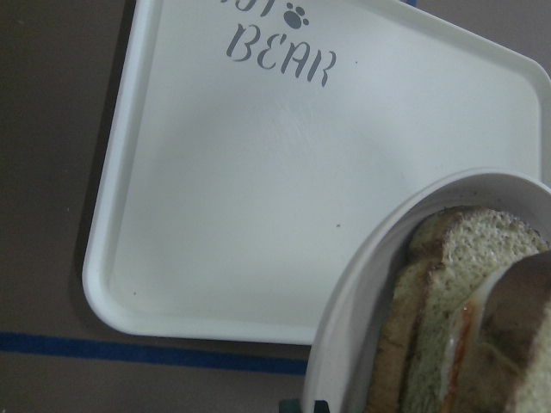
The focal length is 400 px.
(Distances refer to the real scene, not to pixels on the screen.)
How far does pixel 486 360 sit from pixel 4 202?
241 mm

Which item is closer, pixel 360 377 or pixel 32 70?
pixel 360 377

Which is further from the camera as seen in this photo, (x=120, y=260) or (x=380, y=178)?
(x=380, y=178)

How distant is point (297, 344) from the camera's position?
26.0 cm

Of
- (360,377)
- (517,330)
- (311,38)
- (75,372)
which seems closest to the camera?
(517,330)

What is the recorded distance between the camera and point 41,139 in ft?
0.73

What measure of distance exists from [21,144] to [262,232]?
14.6cm

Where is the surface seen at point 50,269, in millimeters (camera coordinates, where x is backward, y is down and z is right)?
(-218, 34, -123)

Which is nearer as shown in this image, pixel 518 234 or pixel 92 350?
pixel 518 234

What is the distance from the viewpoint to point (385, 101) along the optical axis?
11.88 inches

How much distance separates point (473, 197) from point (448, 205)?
16mm

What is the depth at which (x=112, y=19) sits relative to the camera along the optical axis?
0.24 metres

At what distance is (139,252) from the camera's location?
0.23 meters

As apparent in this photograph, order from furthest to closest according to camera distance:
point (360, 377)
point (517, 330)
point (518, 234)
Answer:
point (518, 234), point (360, 377), point (517, 330)

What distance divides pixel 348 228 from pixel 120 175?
153 mm

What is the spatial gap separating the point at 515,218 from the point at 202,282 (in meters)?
0.17

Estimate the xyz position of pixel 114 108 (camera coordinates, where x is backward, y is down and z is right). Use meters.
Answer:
(-0.235, -0.059, -0.095)

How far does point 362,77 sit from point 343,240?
0.12 metres

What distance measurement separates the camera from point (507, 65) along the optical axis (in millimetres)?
353

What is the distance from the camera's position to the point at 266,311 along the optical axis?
10.05 inches

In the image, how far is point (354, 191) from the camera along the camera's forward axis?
0.28 meters

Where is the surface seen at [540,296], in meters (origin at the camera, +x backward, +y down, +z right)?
(-0.141, 0.031, 0.094)

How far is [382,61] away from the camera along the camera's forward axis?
30.4 centimetres
